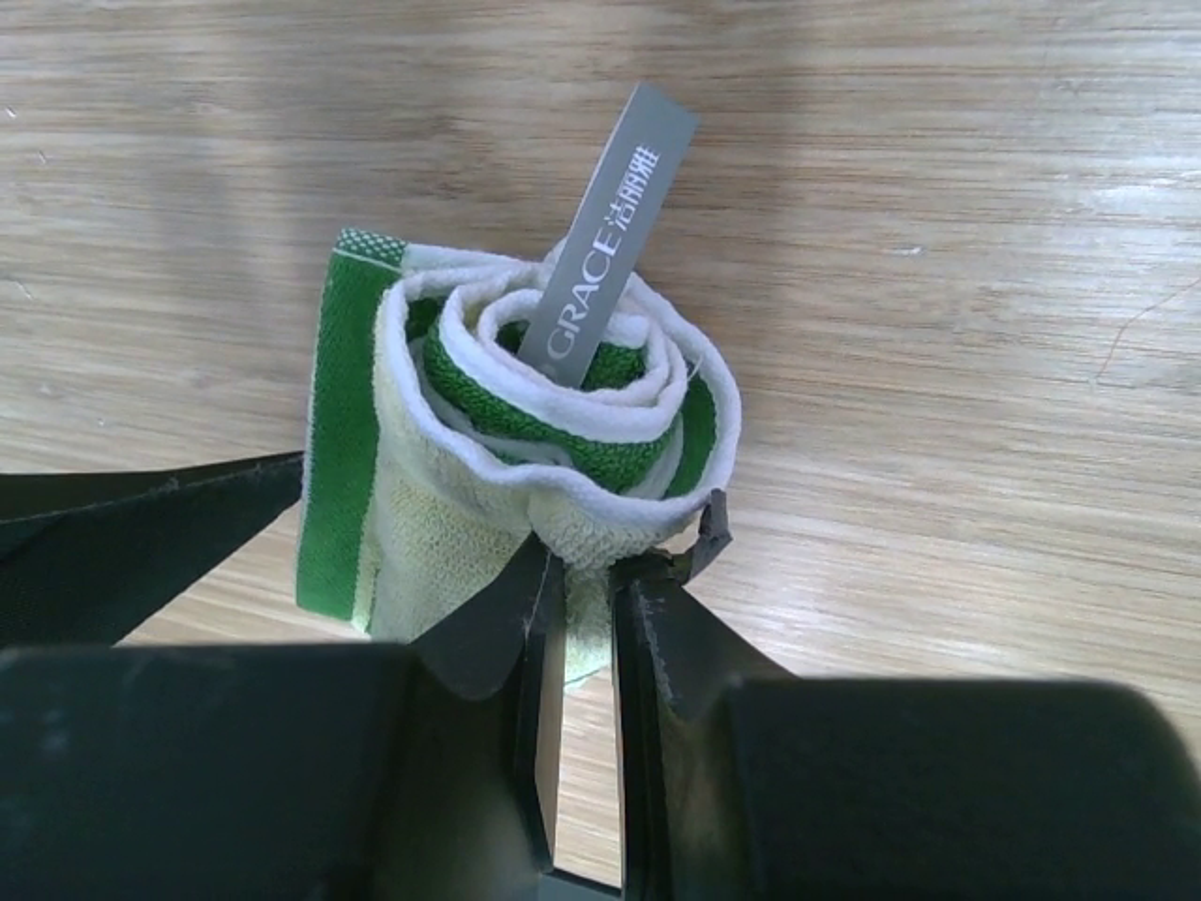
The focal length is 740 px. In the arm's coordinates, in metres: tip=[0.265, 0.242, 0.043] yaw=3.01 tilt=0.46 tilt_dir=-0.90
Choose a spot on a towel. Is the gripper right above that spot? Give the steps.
Towel: at (447, 449)
Going straight down, the gripper lands at: (635, 459)
Gap right in the image ≈ -0.014 m
Gap up in the image ≈ 0.032 m
Image right, in the arm's axes = (cos(yaw), sin(yaw)) = (cos(3.01), sin(3.01)) = (-0.991, 0.131)
Image up, in the arm's axes = (-sin(yaw), cos(yaw)) = (-0.131, -0.991)
Move = gap right * image right + gap up * image up = -0.014 * (-0.991, 0.131) + 0.032 * (-0.131, -0.991) = (0.010, -0.034) m
Goal = tip + move = (0.265, 0.242) + (0.010, -0.034) = (0.275, 0.208) m
Distance to move = sqrt(0.010^2 + (-0.034)^2) = 0.035 m
Lined up (within 0.02 m)? 0.035 >= 0.02, so no
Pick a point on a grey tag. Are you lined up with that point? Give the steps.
Grey tag: at (648, 141)
Going straight down, the gripper lands at: (635, 459)
Gap right in the image ≈ 0.004 m
Gap up in the image ≈ 0.073 m
Image right, in the arm's axes = (cos(yaw), sin(yaw)) = (cos(3.01), sin(3.01)) = (-0.991, 0.131)
Image up, in the arm's axes = (-sin(yaw), cos(yaw)) = (-0.131, -0.991)
Move = gap right * image right + gap up * image up = 0.004 * (-0.991, 0.131) + 0.073 * (-0.131, -0.991) = (-0.014, -0.072) m
Goal = tip + move = (0.265, 0.242) + (-0.014, -0.072) = (0.251, 0.170) m
Distance to move = sqrt((-0.014)^2 + (-0.072)^2) = 0.073 m
Lined up (within 0.02 m)? 0.073 >= 0.02, so no
